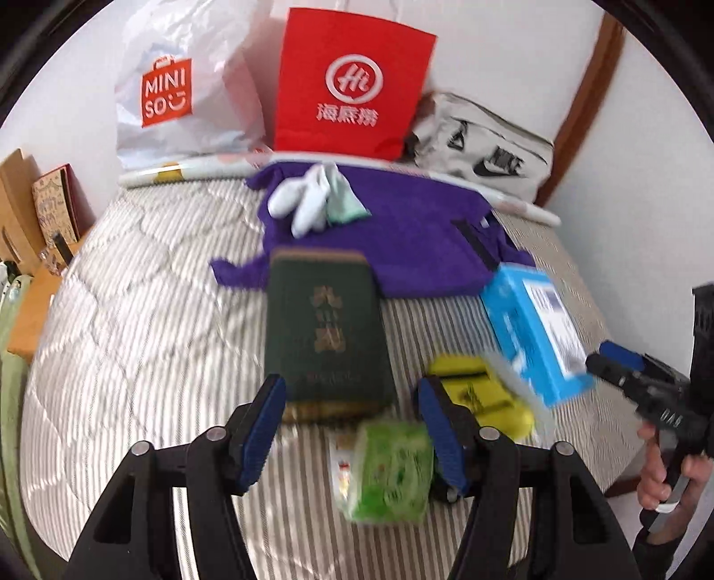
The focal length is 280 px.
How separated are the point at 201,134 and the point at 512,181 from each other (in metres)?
0.557

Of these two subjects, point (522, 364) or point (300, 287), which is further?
point (522, 364)

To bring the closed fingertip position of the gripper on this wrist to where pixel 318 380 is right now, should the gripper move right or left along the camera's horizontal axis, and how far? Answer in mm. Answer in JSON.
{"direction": "left", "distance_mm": 19}

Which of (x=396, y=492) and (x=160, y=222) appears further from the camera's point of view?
(x=160, y=222)

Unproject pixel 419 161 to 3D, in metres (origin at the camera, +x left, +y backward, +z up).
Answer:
(-0.128, -0.461, 0.286)

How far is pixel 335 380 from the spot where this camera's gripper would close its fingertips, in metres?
0.023

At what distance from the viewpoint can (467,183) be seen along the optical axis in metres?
0.419

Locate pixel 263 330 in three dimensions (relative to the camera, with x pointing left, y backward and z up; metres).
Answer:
(0.078, -0.228, -0.018)

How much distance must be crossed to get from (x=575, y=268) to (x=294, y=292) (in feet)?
1.955

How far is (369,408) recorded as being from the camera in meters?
0.163

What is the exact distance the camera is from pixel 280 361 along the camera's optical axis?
0.497 ft

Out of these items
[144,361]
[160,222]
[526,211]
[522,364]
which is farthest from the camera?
[526,211]

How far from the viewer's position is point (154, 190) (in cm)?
30.6

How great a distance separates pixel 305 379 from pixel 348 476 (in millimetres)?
88

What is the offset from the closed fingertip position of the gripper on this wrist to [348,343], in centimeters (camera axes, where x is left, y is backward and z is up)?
(0.2, -3.6, 1.4)

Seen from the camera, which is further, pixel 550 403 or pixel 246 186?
pixel 246 186

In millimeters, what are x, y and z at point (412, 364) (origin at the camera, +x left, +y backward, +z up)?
(-54, -240, -49)

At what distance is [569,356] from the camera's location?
20.7 centimetres

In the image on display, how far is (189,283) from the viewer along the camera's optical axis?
23.8cm

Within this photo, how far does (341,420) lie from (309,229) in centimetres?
20.5

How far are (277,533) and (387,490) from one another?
0.085 m

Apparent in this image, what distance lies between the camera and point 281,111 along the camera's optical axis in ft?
1.110

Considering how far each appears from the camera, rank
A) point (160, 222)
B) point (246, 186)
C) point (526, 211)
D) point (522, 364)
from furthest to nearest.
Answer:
point (526, 211) → point (246, 186) → point (160, 222) → point (522, 364)

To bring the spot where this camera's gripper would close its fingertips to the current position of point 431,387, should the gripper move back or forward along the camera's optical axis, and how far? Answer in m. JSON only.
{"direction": "back", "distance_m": 0.028}

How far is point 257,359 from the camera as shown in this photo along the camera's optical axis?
0.699 feet

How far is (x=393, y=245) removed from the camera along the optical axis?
1.038 ft

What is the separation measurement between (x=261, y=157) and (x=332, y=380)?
1.093ft
